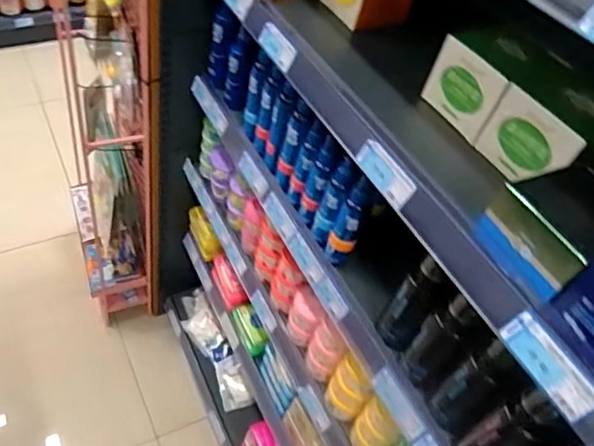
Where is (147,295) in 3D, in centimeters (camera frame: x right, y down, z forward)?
(-50.4, 23.7, 172.7)

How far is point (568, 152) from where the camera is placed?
52.9cm

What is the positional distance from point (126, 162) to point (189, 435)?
0.826 meters

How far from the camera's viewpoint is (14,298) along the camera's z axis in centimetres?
182.7

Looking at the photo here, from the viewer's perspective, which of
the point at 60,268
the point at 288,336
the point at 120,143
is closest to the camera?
the point at 288,336

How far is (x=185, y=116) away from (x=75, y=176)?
1.699 metres

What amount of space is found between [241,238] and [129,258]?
0.645m

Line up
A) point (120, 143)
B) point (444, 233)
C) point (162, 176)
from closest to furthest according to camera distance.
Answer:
point (444, 233) → point (120, 143) → point (162, 176)

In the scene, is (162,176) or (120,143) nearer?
(120,143)

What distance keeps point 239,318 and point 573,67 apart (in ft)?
2.913

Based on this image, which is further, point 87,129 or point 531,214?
point 87,129

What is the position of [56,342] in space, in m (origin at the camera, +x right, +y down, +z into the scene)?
(-0.853, 0.421, 1.791)

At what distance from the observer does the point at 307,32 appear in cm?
77.7

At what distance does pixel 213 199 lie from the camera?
3.938ft

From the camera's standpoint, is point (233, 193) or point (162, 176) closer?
point (233, 193)

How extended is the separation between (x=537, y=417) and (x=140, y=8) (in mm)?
912

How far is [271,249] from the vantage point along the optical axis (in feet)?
3.249

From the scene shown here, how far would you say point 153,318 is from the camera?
181.9 centimetres

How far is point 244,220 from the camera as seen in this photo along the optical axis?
1.065m

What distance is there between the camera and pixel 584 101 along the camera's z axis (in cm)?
55.9

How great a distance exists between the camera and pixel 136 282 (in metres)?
1.645

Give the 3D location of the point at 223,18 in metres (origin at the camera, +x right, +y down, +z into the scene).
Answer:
(-0.135, -0.365, 0.920)
